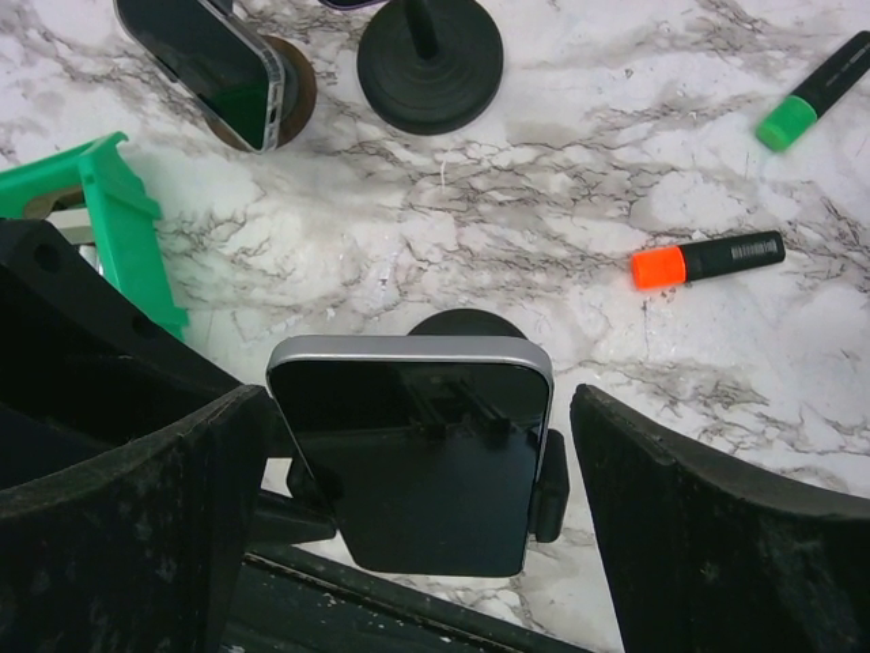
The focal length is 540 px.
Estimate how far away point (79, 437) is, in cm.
13.7
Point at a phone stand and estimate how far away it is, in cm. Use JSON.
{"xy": [430, 60], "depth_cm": 39.4}
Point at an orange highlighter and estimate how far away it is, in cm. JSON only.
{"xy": [717, 257], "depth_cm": 37.3}
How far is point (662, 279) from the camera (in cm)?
37.5
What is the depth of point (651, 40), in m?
0.402
